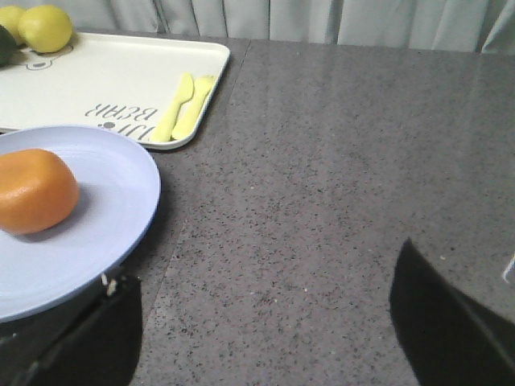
the orange located at [38, 184] axial distance ahead of gripper (m): 0.198
L/R of the orange located at [38, 184] w.r.t. gripper: left
